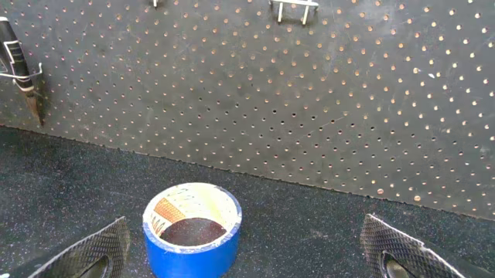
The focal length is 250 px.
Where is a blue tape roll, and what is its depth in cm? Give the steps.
Pixel: (203, 261)
Edge pixels: (144, 230), (239, 230)
Size in pixels = 239 - 144 = 95 px
True size ≈ 8.2 cm
Distance from the camera = focal length * true size / size in pixels = 250 * 8.2 / 95 = 21.6 cm
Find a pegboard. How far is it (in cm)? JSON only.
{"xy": [339, 103], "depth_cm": 31.9}
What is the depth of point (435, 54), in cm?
28.3
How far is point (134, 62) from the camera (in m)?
0.343
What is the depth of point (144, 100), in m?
0.364
